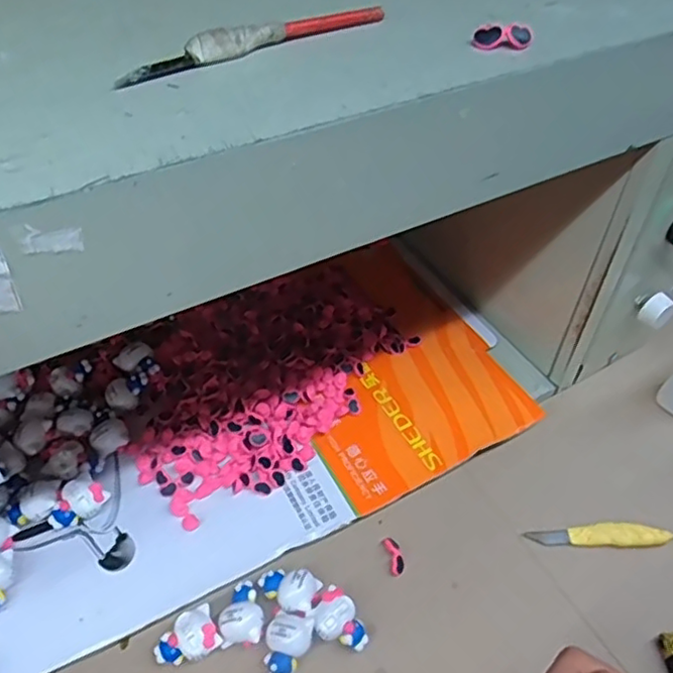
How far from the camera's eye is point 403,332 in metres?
0.519

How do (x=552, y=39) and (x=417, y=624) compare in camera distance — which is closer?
(x=552, y=39)

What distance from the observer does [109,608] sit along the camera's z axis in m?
0.367

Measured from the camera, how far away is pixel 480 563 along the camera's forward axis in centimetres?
40.6

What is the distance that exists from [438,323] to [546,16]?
275 mm

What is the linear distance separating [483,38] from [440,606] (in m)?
0.311

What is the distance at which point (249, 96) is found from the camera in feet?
0.763

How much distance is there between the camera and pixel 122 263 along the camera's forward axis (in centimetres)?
21.7

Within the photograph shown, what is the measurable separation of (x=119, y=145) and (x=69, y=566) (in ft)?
0.918

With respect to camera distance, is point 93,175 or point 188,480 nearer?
point 93,175

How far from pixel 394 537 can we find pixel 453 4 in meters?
0.305

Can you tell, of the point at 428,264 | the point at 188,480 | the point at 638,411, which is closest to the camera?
the point at 188,480

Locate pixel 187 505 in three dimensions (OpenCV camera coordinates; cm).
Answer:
(-9.6, 10.8, 41.2)

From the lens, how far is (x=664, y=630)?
1.251 ft

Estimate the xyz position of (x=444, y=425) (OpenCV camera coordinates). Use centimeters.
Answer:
(7.6, 6.2, 45.3)

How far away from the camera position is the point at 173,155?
0.203 meters

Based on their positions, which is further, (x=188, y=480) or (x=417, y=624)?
(x=188, y=480)

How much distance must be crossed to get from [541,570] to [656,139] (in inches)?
10.32

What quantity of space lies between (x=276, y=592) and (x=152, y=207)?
0.846 feet

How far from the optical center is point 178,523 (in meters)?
0.404

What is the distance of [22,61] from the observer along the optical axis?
9.72 inches

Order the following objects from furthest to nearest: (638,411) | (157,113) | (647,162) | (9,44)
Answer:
(638,411) > (647,162) > (9,44) > (157,113)

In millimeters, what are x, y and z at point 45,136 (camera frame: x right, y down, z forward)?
(-95, -65, 210)
